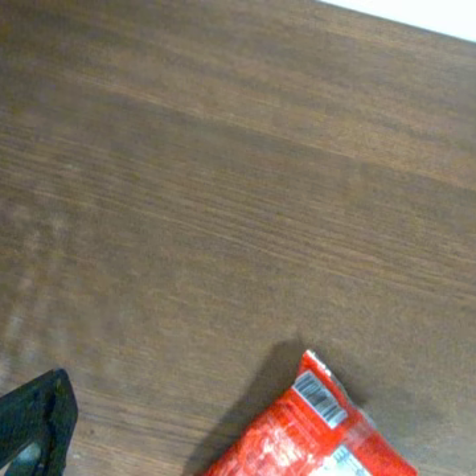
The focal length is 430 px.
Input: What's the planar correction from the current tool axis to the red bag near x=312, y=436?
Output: Right by 1.6 centimetres, down by 18.2 centimetres.
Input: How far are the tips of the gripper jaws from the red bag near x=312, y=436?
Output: 22.8 centimetres.
